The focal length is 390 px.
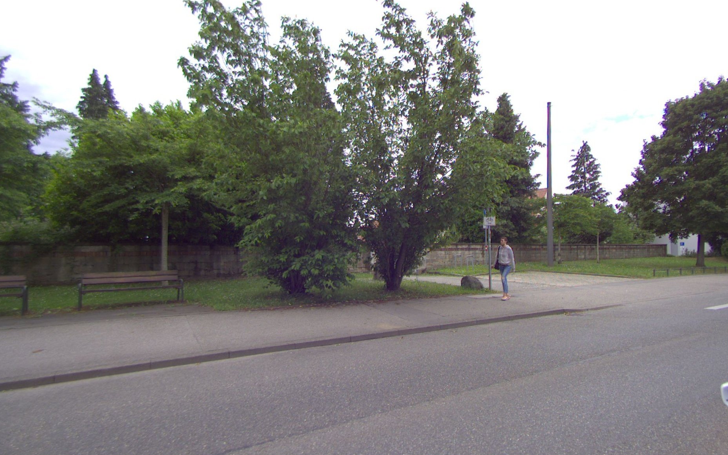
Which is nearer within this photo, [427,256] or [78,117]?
[78,117]

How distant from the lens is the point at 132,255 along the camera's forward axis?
13585 mm

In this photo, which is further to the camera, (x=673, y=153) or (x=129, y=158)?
(x=673, y=153)

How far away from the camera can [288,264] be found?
901 cm

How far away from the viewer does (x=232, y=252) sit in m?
15.6

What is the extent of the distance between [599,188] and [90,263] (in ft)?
119

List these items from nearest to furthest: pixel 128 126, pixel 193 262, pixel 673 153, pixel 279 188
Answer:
1. pixel 279 188
2. pixel 128 126
3. pixel 193 262
4. pixel 673 153

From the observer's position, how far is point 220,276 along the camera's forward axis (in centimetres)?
1516

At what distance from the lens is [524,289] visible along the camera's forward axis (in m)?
12.8

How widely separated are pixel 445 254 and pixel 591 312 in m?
13.4

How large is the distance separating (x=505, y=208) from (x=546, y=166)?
151 inches

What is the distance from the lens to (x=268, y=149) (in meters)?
9.06

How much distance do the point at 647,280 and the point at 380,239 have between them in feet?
40.0

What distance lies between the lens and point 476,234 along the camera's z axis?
2514cm

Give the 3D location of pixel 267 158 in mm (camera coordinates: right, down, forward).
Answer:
(-2156, -1492, 8703)

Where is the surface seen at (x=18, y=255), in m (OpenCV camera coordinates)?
(-10.46, 0.80, 11.74)

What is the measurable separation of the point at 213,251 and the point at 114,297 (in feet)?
17.7

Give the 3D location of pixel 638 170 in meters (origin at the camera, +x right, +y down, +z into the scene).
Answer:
(18.02, -3.59, 25.23)

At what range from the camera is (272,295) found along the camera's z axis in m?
9.74

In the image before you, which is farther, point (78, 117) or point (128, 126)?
point (128, 126)

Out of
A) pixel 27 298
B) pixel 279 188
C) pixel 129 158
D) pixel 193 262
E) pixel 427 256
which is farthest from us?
pixel 427 256

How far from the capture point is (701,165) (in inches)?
921

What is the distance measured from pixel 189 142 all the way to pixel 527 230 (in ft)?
76.7
